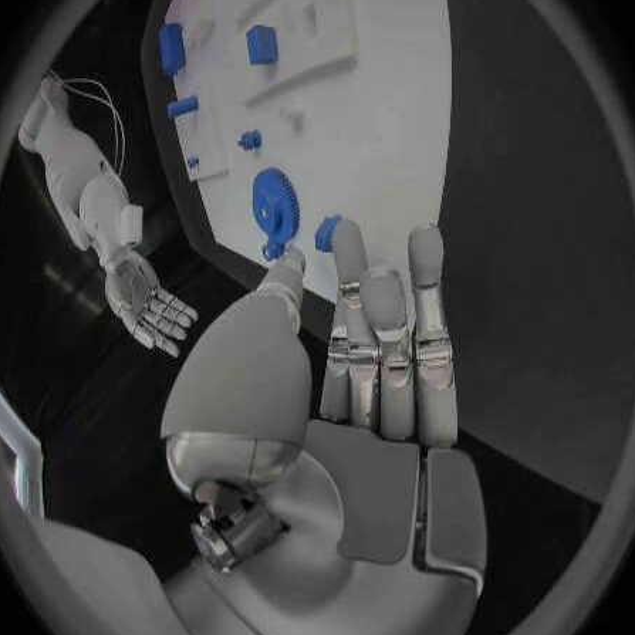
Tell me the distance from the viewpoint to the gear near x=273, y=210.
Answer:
about 16.1 centimetres
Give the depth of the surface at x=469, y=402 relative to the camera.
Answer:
about 14.7 centimetres
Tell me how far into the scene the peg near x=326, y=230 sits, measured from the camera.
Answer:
about 13.5 centimetres
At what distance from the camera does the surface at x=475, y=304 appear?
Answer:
about 10.9 centimetres
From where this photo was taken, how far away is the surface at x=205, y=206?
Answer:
about 30.2 centimetres
